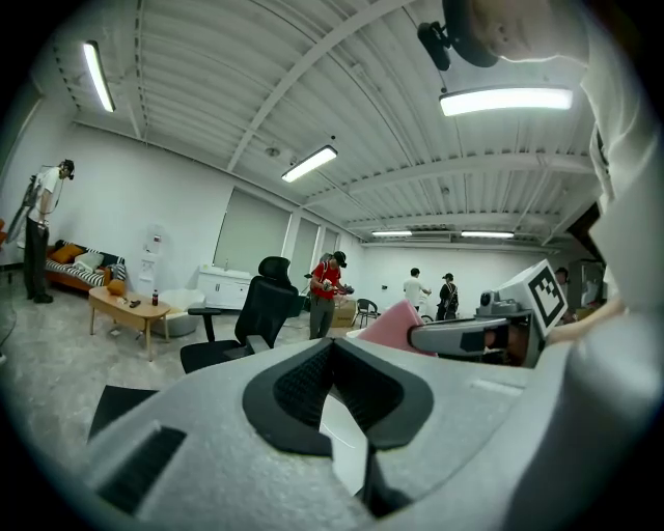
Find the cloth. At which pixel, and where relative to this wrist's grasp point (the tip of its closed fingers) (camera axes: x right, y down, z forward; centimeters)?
[390,324], offset (5.7, 1.6, 4.9)

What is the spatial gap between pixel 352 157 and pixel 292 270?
299.2 centimetres

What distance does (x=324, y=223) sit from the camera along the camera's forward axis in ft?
15.609

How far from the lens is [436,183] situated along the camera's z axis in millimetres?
2197

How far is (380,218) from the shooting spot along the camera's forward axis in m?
4.187

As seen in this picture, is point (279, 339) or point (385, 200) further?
point (385, 200)

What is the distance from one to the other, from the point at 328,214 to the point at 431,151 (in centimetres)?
322.2

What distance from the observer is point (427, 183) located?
2257 millimetres

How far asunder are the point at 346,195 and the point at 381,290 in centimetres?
339.3

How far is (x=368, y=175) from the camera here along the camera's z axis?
254.0 centimetres

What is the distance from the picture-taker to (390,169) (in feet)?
7.316

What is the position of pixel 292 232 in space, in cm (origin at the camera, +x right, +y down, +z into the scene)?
(-103.2, -73.5, 398.4)

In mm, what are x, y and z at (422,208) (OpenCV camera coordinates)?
(2065, -1181, 3169)

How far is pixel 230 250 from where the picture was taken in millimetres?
2926

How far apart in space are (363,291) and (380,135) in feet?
15.353

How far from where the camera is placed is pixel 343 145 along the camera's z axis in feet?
6.316

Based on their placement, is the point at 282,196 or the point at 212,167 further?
the point at 282,196

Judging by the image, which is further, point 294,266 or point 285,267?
point 294,266
